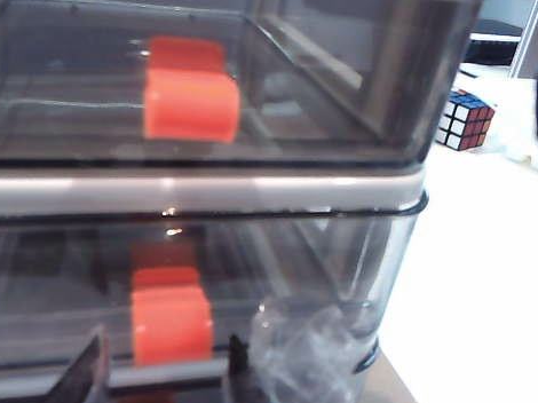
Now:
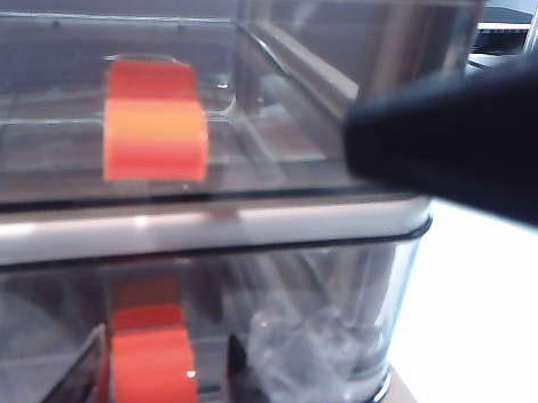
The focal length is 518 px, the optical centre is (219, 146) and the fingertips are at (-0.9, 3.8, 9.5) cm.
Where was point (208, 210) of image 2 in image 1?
[228, 176]
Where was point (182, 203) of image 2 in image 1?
[203, 168]
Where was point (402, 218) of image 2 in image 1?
[401, 193]
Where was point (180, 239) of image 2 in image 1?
[202, 201]
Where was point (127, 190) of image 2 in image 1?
[152, 154]
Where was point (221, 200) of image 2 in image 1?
[240, 168]
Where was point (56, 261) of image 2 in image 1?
[83, 217]
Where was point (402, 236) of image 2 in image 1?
[400, 212]
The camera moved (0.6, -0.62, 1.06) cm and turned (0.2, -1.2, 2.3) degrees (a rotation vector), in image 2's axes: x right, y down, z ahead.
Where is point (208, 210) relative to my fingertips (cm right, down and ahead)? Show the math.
Match in image 1: (228, 176)
Lens distortion: small
Corrected for the turn = (228, 176) rotated by (-0.2, 1.2, -2.3) degrees = (240, 177)
Parallax in y = 177 - 210 = -33 px
Pixels from centre = 177 - 146 = 31 px
Depth = (focal length * move down - pixels from centre * move ahead) / parallax = (518 * (-0.62) - 31 * 1.06) / (-33) = (-321.16 - 32.86) / (-33) = -354.02 / (-33) = 10.7 cm
Right of the camera = (x - centre x) * depth / focal length = (208 - 219) * 10.7 / 518 = -0.2 cm
Down from the camera = (y - centre y) * depth / focal length = (210 - 146) * 10.7 / 518 = 1.3 cm
Offset = (right, down, depth) - fingertips = (-0.2, 1.3, 10.7) - (-0.9, 3.8, 9.5) = (0.7, -2.5, 1.2) cm
Would the fingertips close on that exact spot? no
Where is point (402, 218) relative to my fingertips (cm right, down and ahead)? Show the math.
Match in image 1: (401, 193)
Lens distortion: small
Corrected for the turn = (401, 193) rotated by (-0.2, 1.2, -2.3) degrees = (415, 188)
Parallax in y = 188 - 218 = -30 px
Pixels from centre = 188 - 146 = 42 px
Depth = (focal length * move down - pixels from centre * move ahead) / parallax = (518 * (-0.62) - 42 * 1.06) / (-30) = (-321.16 - 44.52) / (-30) = -365.68 / (-30) = 12.2 cm
Right of the camera = (x - centre x) * depth / focal length = (402 - 219) * 12.2 / 518 = 4.3 cm
Down from the camera = (y - centre y) * depth / focal length = (218 - 146) * 12.2 / 518 = 1.7 cm
Offset = (right, down, depth) - fingertips = (4.3, 1.7, 12.2) - (-0.9, 3.8, 9.5) = (5.2, -2.1, 2.7) cm
Would the fingertips close on that exact spot? no
